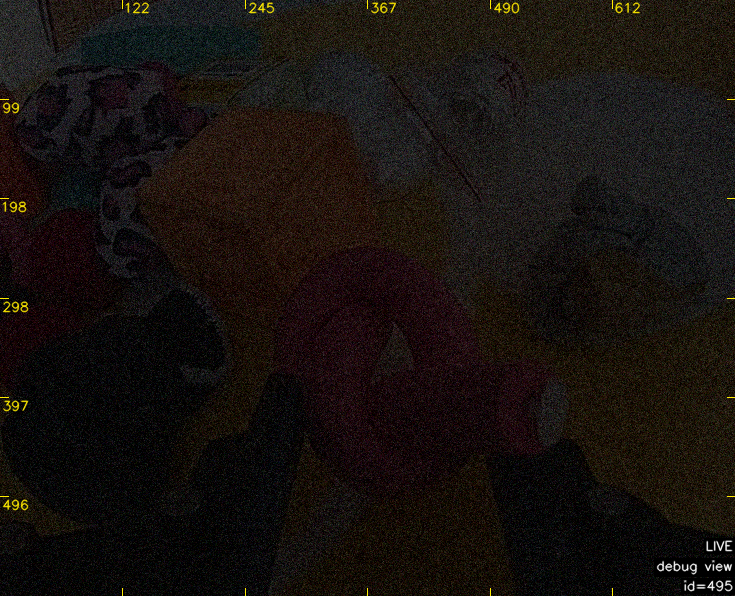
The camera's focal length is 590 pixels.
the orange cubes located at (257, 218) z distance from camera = 163 millimeters.
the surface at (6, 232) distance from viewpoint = 210 millimeters.
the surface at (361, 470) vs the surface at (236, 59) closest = The surface at (361, 470).
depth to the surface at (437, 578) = 132 millimeters.
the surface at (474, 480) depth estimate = 147 millimeters.
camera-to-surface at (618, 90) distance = 247 millimeters.
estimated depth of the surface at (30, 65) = 1075 millimeters.
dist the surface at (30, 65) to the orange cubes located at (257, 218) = 1259 millimeters.
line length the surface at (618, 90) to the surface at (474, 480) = 199 millimeters.
